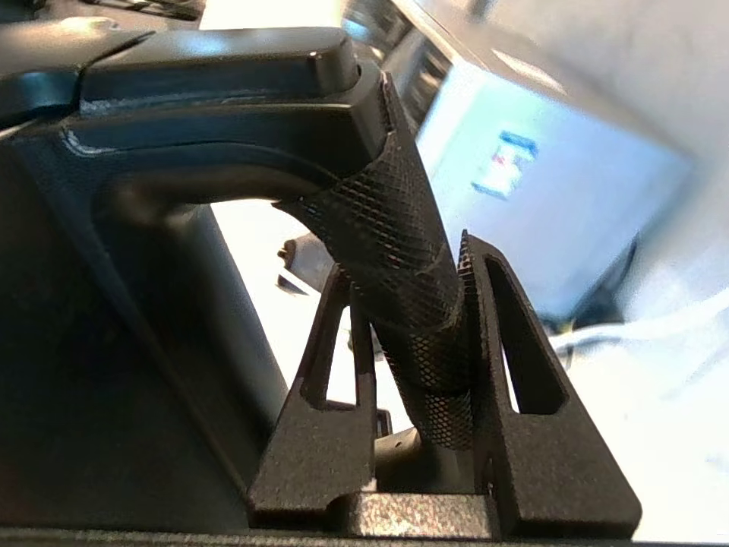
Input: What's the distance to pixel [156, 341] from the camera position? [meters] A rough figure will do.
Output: The camera is 0.09 meters from pixel [156, 341].
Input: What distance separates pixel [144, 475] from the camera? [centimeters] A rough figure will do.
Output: Estimated at 10 centimeters.
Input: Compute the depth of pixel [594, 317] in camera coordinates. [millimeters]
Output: Looks like 657 millimeters.
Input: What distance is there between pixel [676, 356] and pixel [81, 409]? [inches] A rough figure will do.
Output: About 24 inches.
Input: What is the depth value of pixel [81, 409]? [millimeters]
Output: The depth is 94 millimeters.
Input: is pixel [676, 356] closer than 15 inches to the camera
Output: no
